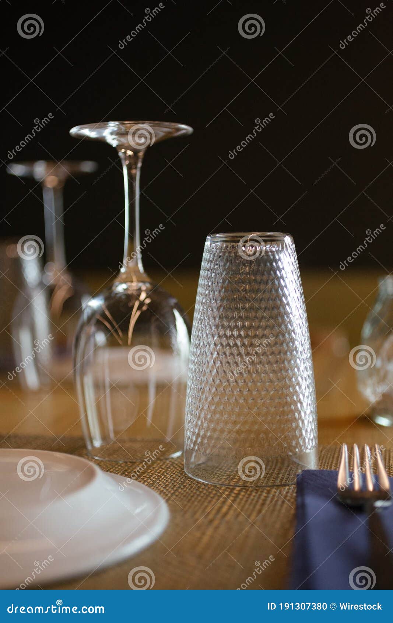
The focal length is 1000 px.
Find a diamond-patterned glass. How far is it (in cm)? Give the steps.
Position in the image: (250, 365)
Edges: (248, 483), (250, 235)
Apparent size = √((250 - 248)² + (483 - 235)²) = 248 px
True size ≈ 12.3 cm
Distance = focal length · true size / apparent size = 1000 · 12.3 / 248 = 49.6 cm
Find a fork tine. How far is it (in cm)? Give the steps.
Position in the image: (343, 469)
Edges: (342, 490), (345, 444)
Apparent size = √((345 - 342)² + (490 - 444)²) = 46 px
True size ≈ 2.3 cm
Distance = focal length · true size / apparent size = 1000 · 2.3 / 46 = 50.0 cm
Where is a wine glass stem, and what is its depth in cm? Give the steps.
Position in the image: (131, 213)
Edges: (130, 150), (134, 280)
Apparent size = √((134 - 130)² + (280 - 150)²) = 130 px
True size ≈ 7.2 cm
Distance = focal length · true size / apparent size = 1000 · 7.2 / 130 = 55.4 cm
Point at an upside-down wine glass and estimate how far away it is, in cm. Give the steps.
Position in the image: (133, 333)
Edges: (130, 123), (133, 460)
Apparent size = √((133 - 130)² + (460 - 123)²) = 337 px
True size ≈ 19.0 cm
Distance = focal length · true size / apparent size = 1000 · 19.0 / 337 = 56.4 cm
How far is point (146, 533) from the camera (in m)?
0.440
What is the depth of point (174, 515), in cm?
46.5
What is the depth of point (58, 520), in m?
0.435
